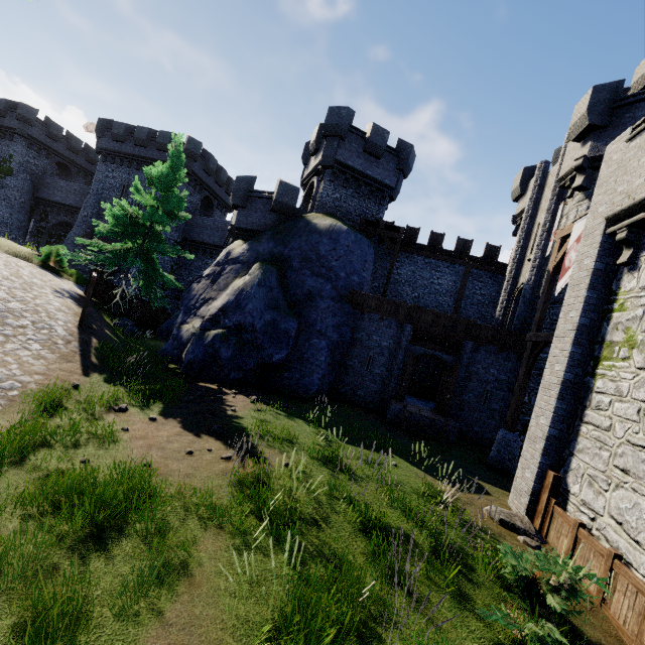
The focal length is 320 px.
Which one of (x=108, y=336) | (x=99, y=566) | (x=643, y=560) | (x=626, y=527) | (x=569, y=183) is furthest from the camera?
(x=569, y=183)

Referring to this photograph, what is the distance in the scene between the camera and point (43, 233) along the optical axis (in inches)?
1464

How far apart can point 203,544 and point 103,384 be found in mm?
6913

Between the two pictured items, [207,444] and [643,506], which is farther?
[207,444]

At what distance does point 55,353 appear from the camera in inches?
392

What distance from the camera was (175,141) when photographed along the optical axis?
18.5 metres

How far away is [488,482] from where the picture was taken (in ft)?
34.9

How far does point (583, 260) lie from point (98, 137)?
4168cm

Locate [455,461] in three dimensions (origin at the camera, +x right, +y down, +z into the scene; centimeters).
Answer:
(486, 509, 1184)

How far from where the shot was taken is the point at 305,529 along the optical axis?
590cm

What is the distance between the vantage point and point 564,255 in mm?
12344

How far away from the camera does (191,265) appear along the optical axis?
109 feet

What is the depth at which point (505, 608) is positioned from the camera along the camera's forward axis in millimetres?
4867

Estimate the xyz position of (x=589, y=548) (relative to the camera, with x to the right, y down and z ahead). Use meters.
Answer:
(5.41, 4.59, 6.54)

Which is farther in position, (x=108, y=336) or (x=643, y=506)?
(x=108, y=336)

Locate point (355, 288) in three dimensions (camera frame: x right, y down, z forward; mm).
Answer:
(1801, -1857, 17734)

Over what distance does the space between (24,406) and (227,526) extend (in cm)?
567

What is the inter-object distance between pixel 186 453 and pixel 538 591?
711cm

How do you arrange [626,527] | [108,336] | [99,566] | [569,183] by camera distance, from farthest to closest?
[569,183] → [108,336] → [626,527] → [99,566]

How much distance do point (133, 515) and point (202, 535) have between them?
3.69ft

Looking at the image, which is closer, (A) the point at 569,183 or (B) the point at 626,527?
(B) the point at 626,527

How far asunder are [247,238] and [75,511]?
18718 mm

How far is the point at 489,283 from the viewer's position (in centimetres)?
2300
